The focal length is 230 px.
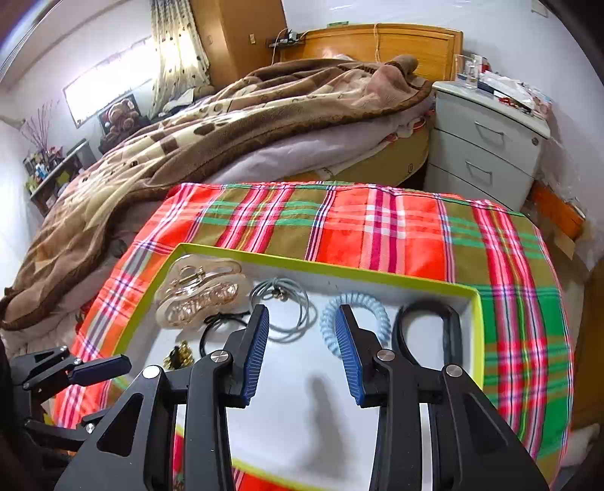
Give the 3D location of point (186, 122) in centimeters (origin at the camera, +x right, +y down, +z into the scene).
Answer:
(-50.3, -57.7, 82.1)

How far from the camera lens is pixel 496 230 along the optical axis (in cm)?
19.9

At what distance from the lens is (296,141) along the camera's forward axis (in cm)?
46.7

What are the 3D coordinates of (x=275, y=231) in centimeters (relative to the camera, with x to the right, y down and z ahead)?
(-2.6, -2.3, 24.4)

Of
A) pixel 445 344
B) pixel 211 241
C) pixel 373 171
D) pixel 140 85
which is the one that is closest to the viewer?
pixel 445 344

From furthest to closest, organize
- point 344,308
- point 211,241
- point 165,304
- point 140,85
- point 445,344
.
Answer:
1. point 140,85
2. point 211,241
3. point 165,304
4. point 445,344
5. point 344,308

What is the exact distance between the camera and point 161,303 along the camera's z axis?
170 millimetres

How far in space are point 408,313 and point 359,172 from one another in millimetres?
509

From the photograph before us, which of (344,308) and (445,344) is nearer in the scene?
(344,308)

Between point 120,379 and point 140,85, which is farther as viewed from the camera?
point 140,85

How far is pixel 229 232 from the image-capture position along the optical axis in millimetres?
264

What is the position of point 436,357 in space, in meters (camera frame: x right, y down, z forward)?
(0.102, 0.078, 0.140)

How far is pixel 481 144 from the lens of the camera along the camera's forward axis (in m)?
0.489

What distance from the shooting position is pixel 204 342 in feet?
0.581

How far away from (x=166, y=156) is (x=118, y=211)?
9.06 inches

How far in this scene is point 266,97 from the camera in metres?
0.793

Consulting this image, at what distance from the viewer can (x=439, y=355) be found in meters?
0.140

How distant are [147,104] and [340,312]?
8.242 ft

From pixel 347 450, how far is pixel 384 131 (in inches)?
26.15

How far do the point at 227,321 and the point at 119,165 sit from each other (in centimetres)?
106.6

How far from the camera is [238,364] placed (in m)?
0.075

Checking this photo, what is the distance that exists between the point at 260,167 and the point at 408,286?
1.303 feet

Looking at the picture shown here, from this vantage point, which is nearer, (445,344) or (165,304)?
(445,344)
